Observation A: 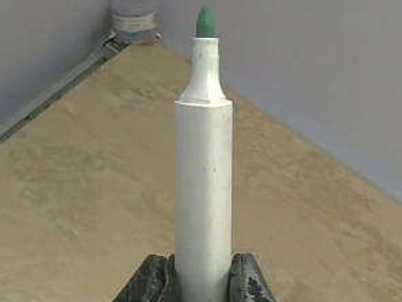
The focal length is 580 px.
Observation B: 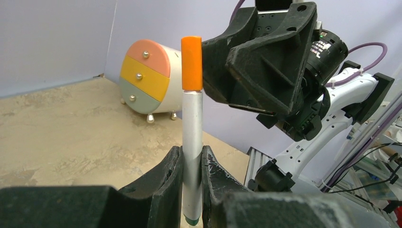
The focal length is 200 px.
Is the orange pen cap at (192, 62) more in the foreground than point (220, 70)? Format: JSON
{"result": true}
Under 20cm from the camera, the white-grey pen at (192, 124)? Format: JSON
{"result": true}
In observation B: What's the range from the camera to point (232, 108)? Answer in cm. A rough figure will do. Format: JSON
{"result_cm": 81}
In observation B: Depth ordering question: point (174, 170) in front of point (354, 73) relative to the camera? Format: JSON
{"result": true}
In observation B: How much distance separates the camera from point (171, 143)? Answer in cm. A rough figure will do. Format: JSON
{"result_cm": 67}
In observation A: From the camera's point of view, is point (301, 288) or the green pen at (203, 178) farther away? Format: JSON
{"result": "point (301, 288)"}
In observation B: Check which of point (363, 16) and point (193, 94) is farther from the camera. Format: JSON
{"result": "point (363, 16)"}
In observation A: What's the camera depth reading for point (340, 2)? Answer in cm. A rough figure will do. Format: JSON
{"result_cm": 69}
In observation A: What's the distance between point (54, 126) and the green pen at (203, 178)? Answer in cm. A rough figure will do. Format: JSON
{"result_cm": 53}
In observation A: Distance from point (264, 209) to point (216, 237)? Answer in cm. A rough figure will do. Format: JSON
{"result_cm": 55}
